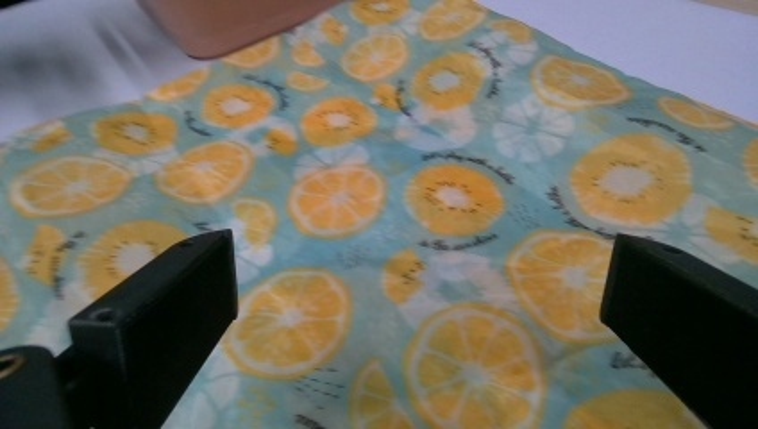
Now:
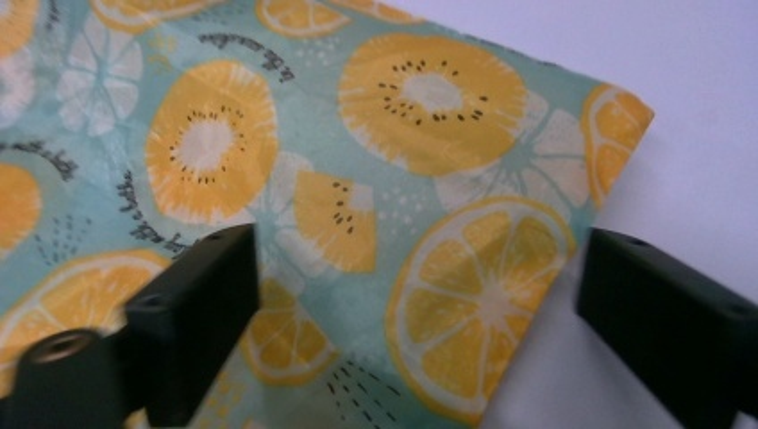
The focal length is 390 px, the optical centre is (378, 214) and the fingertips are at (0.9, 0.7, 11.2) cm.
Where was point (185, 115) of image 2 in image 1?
[607, 161]
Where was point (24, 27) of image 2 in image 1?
[467, 94]
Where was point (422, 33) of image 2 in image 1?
out of view
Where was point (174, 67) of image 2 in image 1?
[601, 132]
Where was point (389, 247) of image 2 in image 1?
out of view
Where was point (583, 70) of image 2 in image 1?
out of view
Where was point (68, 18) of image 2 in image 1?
[506, 94]
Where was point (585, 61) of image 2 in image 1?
out of view
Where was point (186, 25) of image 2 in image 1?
[615, 111]
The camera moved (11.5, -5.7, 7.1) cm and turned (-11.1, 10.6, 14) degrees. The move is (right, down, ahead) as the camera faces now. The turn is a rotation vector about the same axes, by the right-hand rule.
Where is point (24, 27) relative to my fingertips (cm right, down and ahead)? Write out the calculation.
Same point in image 1: (467, 94)
Lens distortion: small
Without the rotation = (467, 94) rotated by (11.1, -10.6, -14) degrees = (355, -2)
Shift in x = 355 - 24 = 331 px
Pixels from centre = 355 - 378 = -23 px
Depth = (focal length · move right - pixels from centre · move ahead) / shift = (390 · 11.5 - (-23) · 7.1) / 331 = (4485 - (-163.3)) / 331 = 4648.3 / 331 = 14.0 cm
Right of the camera = (x - centre x) · depth / focal length = (24 - 378) · 14.0 / 390 = -12.7 cm
Down from the camera = (y - centre y) · depth / focal length = (27 - 214) · 14.0 / 390 = -6.7 cm
Offset = (right, down, depth) - fingertips = (-12.7, -6.7, 14.0) - (0.9, 0.7, 11.2) = (-13.6, -7.4, 2.8) cm
Between the fingers? no
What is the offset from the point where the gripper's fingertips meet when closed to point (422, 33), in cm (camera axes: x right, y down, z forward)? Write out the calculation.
Same point in image 1: out of view, so can't triangulate
Estimated depth ≈ 10.1 cm
Right of the camera = (x - centre x) · depth / focal length = (422 - 378) · 10.1 / 390 = 1.1 cm
Down from the camera = (y - centre y) · depth / focal length = (33 - 214) · 10.1 / 390 = -4.7 cm
Offset = (right, down, depth) - fingertips = (1.1, -4.7, 10.1) - (0.9, 0.7, 11.2) = (0.2, -5.4, -1.1) cm
Between the fingers? no
